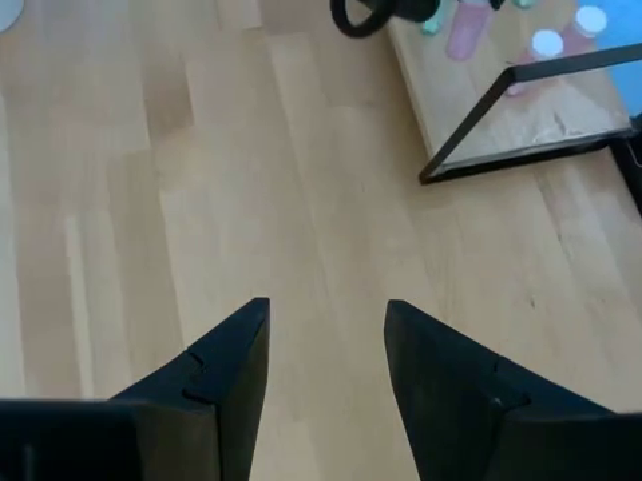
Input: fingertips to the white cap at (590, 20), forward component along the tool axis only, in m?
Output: around 0.312 m
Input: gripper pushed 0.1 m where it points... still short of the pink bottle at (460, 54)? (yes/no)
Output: yes
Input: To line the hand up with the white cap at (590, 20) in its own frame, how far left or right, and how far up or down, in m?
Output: 0.244 m to the right, then 0.111 m up
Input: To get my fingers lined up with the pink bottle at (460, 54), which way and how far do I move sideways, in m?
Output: 0.135 m to the right
